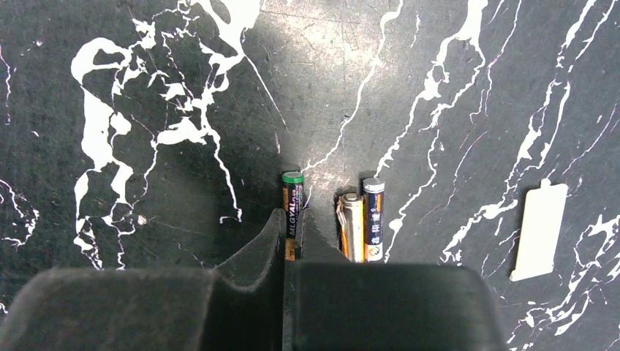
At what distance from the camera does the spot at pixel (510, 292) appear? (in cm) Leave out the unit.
20
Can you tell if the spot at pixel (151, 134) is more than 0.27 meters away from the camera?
nope
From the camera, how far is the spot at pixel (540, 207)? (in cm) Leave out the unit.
18
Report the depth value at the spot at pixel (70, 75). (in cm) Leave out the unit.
12
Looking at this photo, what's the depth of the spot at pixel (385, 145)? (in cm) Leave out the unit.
15
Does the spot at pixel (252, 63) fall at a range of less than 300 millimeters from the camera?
yep
